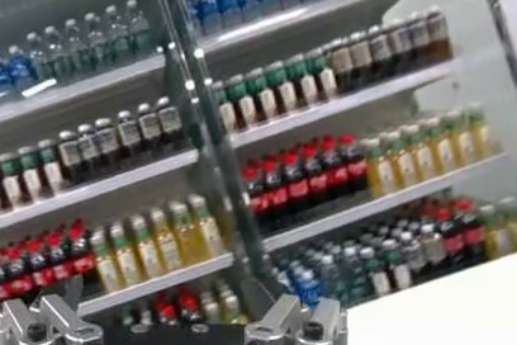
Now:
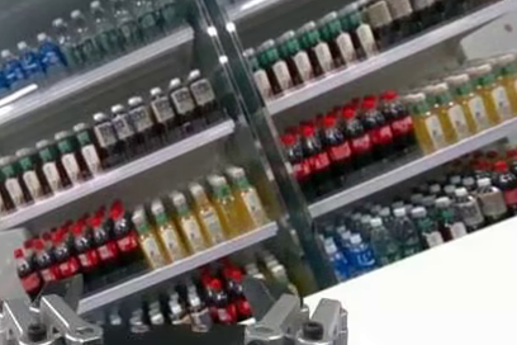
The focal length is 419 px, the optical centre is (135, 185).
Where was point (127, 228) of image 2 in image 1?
[85, 249]
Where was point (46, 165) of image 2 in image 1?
[7, 179]
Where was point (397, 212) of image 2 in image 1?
[347, 251]
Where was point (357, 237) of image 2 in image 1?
[309, 273]
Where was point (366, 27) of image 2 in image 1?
[329, 72]
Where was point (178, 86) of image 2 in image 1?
[146, 112]
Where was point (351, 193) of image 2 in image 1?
[305, 230]
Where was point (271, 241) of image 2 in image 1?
[227, 271]
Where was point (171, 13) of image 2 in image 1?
[145, 39]
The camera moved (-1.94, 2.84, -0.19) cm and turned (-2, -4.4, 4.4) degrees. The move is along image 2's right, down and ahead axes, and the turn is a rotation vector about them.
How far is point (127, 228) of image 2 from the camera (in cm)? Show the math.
Same point in image 1: (85, 249)
Lens distortion: small
With the camera's turn undone = (85, 249) rotated by (2, 4.4, -4.4) degrees = (122, 236)
Disparity in y = 236 - 228 = 8 px, too small to triangulate
Depth by eye ≈ 141.0 cm
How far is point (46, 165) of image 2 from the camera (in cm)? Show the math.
Same point in image 1: (7, 179)
Lens distortion: small
With the camera's turn undone = (7, 179) rotated by (2, 4.4, -4.4) degrees = (41, 173)
Disparity in y = 173 - 165 = 8 px, too small to triangulate
Depth by eye ≈ 141.3 cm
